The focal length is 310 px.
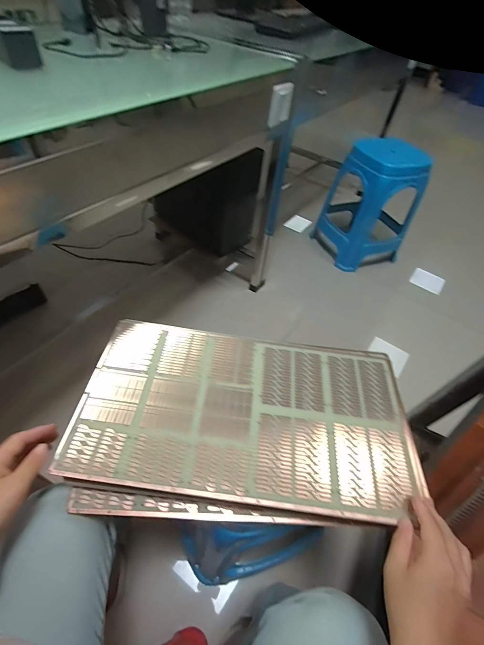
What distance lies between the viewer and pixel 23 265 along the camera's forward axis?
1074 mm

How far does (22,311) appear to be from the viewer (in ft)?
3.676

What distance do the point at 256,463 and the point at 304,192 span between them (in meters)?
2.047

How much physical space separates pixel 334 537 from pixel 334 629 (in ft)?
1.507

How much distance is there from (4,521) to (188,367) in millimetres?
272

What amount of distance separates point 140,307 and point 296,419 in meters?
0.904

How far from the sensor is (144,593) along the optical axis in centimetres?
61.5

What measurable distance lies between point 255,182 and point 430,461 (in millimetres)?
1019

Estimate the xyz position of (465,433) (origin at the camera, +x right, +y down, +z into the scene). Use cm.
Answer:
(36.9, 19.1, 50.3)

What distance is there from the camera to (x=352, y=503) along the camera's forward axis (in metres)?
0.352

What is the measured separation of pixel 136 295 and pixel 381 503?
1.038 meters

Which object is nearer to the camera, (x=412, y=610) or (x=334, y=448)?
(x=412, y=610)

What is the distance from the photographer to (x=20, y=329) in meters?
1.134

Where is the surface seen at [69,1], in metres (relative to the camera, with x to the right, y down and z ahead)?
(-0.449, -0.811, 0.858)

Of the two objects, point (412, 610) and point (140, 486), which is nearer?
point (412, 610)

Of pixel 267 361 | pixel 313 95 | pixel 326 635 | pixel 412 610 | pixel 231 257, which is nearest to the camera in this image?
pixel 412 610

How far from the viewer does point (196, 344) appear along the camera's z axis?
49.6 cm

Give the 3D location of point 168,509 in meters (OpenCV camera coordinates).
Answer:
(-0.093, 0.237, 0.356)

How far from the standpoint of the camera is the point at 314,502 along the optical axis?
350 mm

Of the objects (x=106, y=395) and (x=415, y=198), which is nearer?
(x=106, y=395)

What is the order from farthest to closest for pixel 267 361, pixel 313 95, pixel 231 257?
pixel 231 257 > pixel 313 95 > pixel 267 361

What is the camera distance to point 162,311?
1.239 metres

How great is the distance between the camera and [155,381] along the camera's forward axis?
1.434 feet
